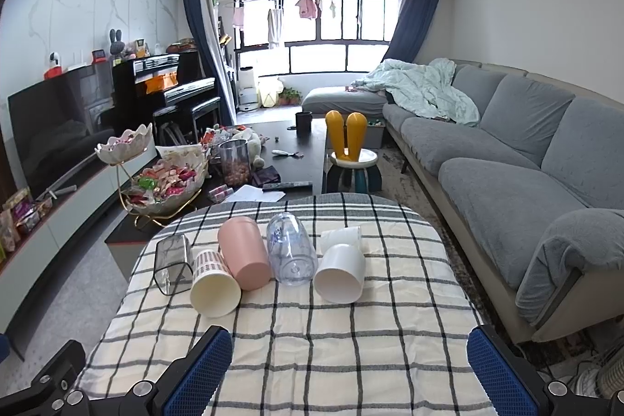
Query: How much is the width of the white cup @ (341, 274)? Answer in a sentence.
Result: That'd be about 6.2cm.
Query: The pink cup @ (239, 236) and the plaid cloth @ (344, 415): which is further from the camera? Answer in a sentence.
Result: I'd go with the pink cup.
